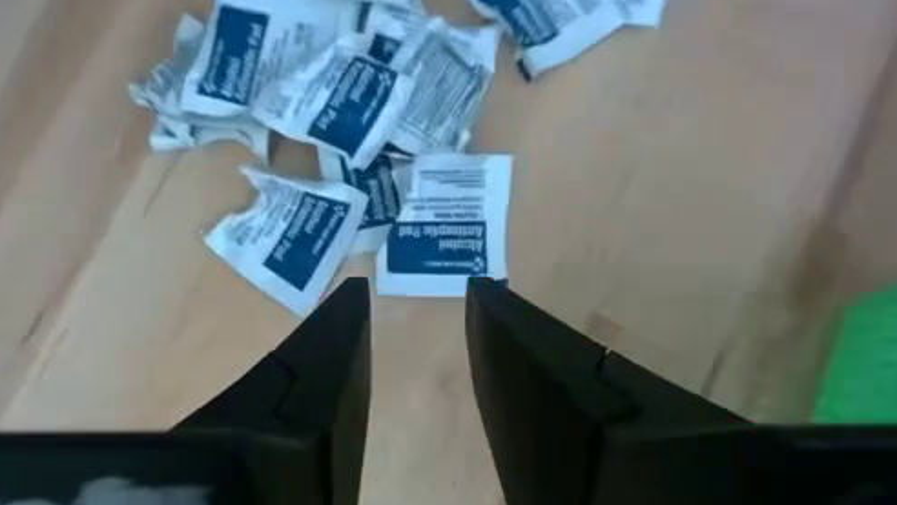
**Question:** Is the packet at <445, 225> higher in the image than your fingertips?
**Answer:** Yes.

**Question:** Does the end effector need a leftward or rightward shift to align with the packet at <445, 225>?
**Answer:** Right.

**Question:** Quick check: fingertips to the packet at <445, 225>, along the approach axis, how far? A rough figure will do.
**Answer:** 11 centimeters.

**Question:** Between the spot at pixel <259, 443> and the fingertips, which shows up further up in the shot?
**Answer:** The fingertips.

